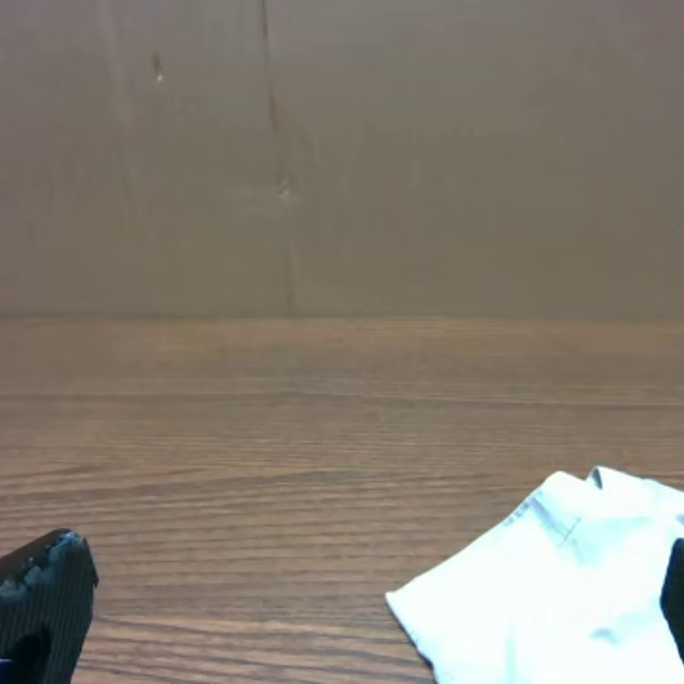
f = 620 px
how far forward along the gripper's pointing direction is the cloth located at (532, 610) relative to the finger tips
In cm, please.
14.8 cm
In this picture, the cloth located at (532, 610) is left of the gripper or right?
Right
